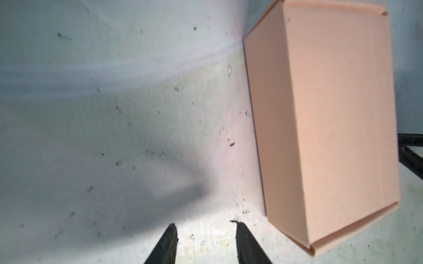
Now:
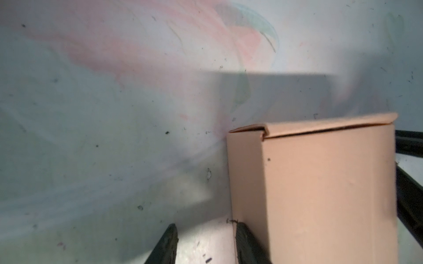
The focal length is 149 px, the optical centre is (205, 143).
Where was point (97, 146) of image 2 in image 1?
[141, 32]
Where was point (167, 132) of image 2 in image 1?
[195, 28]
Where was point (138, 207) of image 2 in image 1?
[174, 88]
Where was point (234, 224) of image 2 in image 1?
[252, 116]
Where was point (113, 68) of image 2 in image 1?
out of view
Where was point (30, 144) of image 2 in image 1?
[91, 22]
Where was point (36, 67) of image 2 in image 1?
out of view
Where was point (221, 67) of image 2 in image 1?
out of view
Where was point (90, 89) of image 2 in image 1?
out of view
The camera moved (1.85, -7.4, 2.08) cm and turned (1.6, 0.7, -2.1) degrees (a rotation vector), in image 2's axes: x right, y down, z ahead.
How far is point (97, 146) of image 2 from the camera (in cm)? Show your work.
Match in image 1: (141, 32)
Lens distortion: small, but non-square pixels can throw off triangulation
Depth ≈ 8.6 cm
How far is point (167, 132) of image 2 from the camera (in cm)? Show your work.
Match in image 1: (195, 28)
Lens distortion: small, but non-square pixels can throw off triangulation
Depth ≈ 9.6 cm
